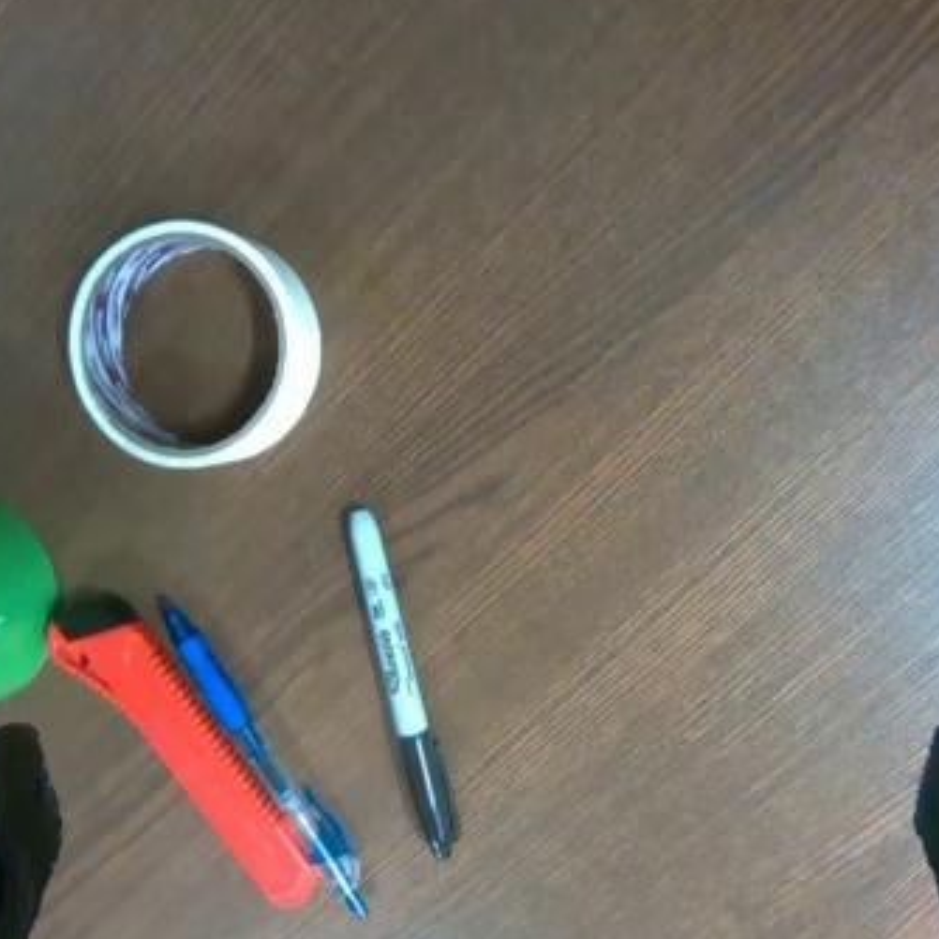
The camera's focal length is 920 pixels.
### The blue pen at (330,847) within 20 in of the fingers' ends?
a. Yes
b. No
a

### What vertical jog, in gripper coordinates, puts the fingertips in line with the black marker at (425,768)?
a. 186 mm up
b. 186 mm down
b

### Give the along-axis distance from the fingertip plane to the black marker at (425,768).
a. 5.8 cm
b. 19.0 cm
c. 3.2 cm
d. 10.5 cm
b

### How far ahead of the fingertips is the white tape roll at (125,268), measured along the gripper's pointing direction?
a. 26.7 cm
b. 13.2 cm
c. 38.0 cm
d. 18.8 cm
a

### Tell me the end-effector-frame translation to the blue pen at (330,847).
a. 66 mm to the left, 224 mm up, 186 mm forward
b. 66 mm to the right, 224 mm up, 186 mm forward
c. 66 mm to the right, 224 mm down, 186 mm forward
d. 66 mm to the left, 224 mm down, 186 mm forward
d

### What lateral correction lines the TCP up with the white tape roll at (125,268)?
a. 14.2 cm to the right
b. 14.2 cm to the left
b

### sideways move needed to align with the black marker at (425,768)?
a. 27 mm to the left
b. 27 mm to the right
a

